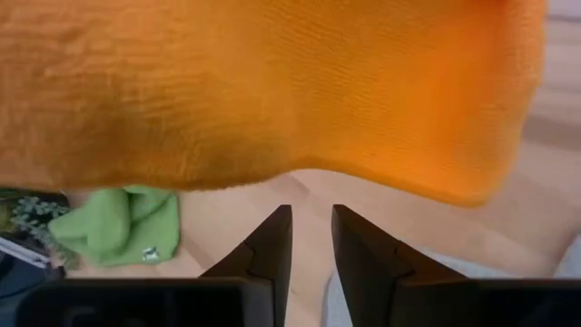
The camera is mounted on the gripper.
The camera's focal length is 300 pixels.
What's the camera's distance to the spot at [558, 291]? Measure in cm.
Looks like 3.6 centimeters.
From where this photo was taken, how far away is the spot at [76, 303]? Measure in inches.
1.4 inches, roughly.
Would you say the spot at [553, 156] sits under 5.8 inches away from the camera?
nope
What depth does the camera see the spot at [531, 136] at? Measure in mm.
Close to 220 millimeters.
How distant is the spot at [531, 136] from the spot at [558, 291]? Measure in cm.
Just about 24.2 centimeters.
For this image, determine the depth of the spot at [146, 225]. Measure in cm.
Depth: 38.9 centimeters.
